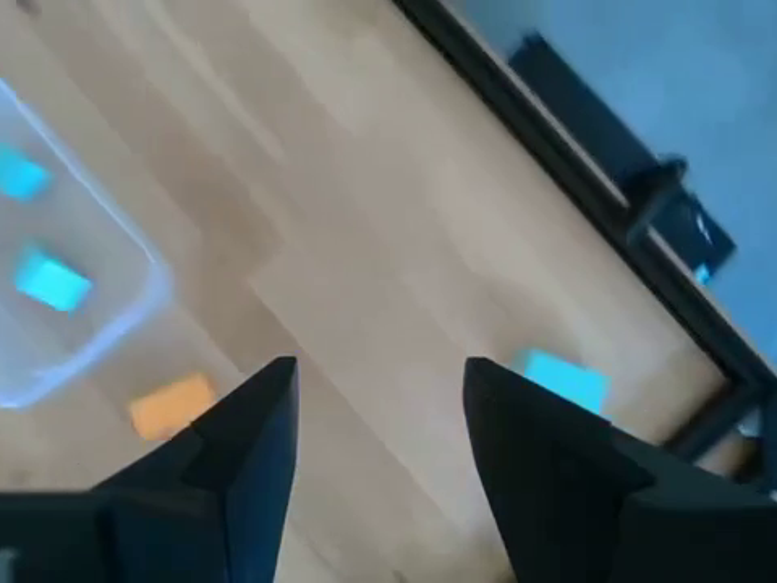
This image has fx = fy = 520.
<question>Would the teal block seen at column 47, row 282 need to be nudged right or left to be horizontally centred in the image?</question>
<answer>right</answer>
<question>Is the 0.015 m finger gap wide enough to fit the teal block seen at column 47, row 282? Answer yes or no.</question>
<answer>no</answer>
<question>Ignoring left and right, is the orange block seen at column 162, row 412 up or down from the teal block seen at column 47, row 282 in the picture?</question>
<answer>down</answer>
